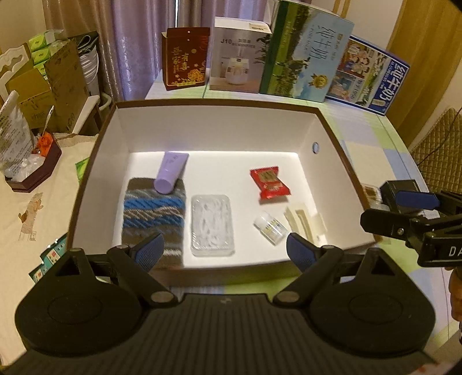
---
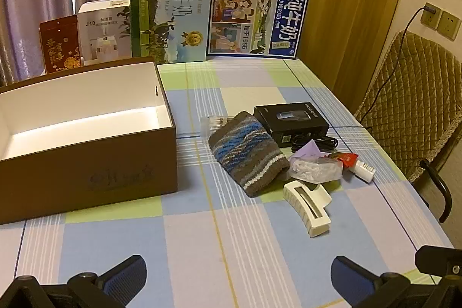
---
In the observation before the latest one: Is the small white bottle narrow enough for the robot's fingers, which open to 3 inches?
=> Yes.
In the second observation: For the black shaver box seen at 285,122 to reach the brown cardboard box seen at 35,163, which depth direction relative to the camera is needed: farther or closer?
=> Closer.
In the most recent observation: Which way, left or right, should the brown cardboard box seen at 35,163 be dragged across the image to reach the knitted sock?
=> Right.
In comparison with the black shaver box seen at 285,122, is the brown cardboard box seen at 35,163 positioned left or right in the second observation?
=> Left.
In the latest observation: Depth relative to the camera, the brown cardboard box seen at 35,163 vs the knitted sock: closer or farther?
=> Closer.
